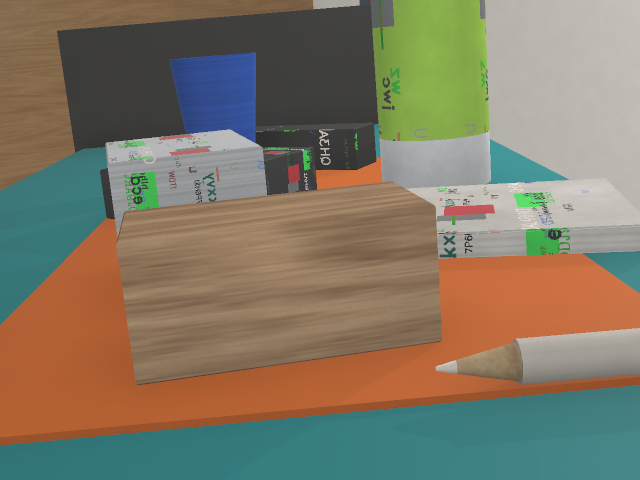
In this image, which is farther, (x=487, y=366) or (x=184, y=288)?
(x=184, y=288)

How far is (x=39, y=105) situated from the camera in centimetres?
334.7

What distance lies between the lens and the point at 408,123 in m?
0.638

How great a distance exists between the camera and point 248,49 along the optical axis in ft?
3.825

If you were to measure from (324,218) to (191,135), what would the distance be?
0.600 ft

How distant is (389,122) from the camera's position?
65.1cm

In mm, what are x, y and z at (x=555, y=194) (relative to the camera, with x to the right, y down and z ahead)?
(149, -29, 529)

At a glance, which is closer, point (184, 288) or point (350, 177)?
point (184, 288)

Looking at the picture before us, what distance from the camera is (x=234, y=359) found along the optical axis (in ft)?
1.052

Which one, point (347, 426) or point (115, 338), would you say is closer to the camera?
point (347, 426)

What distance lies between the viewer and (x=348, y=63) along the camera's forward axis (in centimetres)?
117.4

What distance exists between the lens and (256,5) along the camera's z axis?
3.939 m

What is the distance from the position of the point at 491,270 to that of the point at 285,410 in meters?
0.178

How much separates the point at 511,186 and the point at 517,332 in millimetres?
245

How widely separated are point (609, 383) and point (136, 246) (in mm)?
173

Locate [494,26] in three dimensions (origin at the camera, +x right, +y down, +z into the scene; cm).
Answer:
(69.5, -85.0, 333.7)

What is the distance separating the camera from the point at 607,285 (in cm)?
38.8
